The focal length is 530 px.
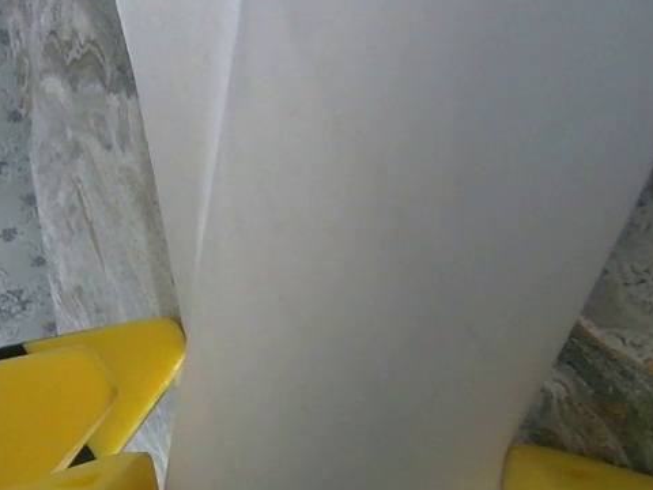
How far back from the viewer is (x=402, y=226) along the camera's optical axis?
83 millimetres

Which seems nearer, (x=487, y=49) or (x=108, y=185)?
(x=487, y=49)

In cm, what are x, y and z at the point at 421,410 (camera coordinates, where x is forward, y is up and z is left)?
(8.6, -2.7, -1.5)

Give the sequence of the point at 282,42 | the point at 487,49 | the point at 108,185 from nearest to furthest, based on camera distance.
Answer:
the point at 487,49
the point at 282,42
the point at 108,185

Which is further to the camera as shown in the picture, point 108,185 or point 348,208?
point 108,185

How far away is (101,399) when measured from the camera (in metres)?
0.11

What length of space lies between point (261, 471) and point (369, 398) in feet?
0.08

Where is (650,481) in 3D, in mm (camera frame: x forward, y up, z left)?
(73, -34, -46)

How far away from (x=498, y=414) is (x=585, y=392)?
0.01 m

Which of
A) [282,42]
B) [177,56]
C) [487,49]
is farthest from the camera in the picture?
[177,56]

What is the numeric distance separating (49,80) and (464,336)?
0.27 metres

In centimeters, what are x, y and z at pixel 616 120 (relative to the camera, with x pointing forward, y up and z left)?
(6.9, 1.6, -3.7)

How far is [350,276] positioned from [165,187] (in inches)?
4.56

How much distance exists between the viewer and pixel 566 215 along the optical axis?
74 mm

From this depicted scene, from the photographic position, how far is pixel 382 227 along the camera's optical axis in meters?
0.08

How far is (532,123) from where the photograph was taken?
72mm

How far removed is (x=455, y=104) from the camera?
0.08 m

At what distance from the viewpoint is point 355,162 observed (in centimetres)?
8.7

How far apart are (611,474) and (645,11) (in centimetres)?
6.2

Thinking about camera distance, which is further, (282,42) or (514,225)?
(282,42)

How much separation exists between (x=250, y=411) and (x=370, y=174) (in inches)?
1.87

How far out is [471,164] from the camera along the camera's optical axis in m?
0.08

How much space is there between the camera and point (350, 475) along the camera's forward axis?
88 millimetres
